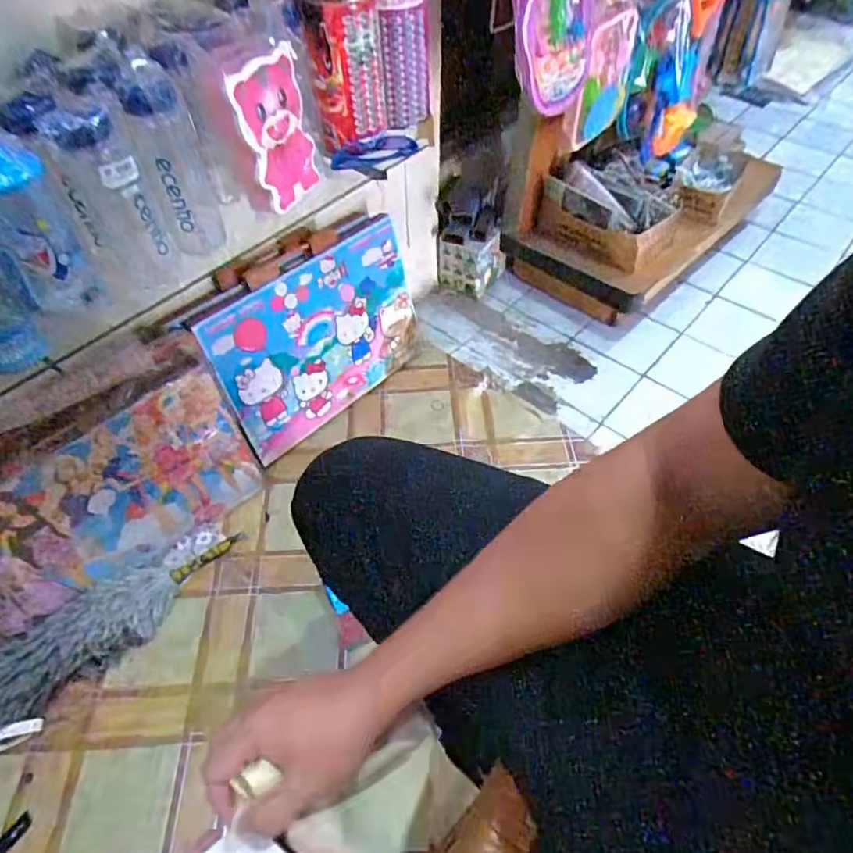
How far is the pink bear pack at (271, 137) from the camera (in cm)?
76.0
